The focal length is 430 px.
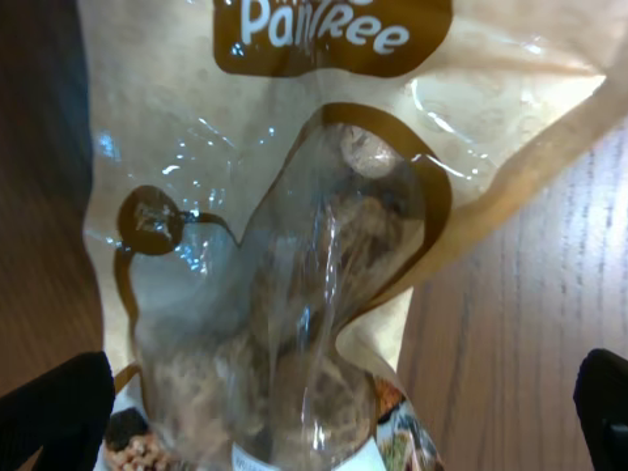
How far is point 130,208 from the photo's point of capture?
0.492 feet

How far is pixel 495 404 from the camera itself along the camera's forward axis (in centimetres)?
15.5

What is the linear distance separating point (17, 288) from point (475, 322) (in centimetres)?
17.6

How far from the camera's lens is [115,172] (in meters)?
0.15

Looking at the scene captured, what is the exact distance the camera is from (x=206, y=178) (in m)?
0.14

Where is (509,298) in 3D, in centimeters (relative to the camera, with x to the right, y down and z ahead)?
(6.7, 2.2, 13.9)

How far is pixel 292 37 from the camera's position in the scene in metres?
0.12

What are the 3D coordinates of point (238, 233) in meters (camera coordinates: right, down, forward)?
(-0.024, -0.001, 0.142)

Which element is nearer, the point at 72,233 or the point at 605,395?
the point at 605,395

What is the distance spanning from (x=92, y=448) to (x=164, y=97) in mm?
97

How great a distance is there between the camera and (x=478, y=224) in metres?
0.13

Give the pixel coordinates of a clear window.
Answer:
(313,236)

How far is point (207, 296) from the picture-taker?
14.9 cm

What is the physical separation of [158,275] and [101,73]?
68 millimetres

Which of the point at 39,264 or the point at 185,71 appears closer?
the point at 185,71

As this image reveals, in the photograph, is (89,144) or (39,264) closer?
(89,144)

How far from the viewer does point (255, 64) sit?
12.4 centimetres

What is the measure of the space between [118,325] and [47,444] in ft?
0.33
